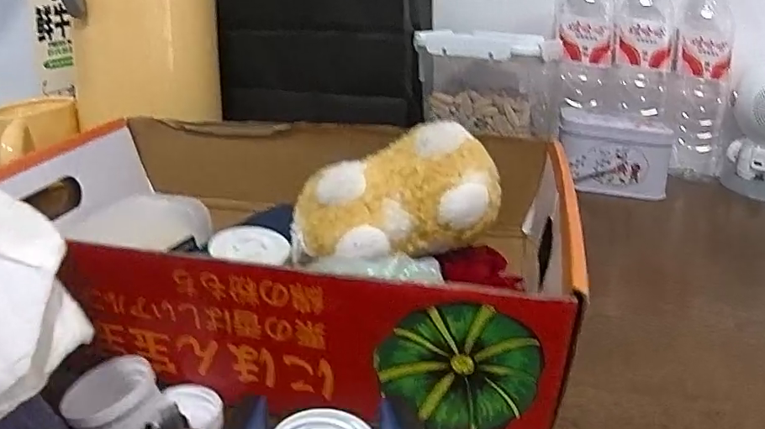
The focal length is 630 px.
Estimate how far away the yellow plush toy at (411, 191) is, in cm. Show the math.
Real size: about 9.5 cm
Opposite edges: (295, 209), (497, 178)
Apparent size = sqrt((497 - 295)^2 + (209 - 178)^2) = 204 px
Depth = focal length * real size / apparent size = 630 * 9.5 / 204 = 29.3 cm
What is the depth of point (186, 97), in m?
0.536
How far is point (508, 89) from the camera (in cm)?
50.9
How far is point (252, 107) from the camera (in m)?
0.632
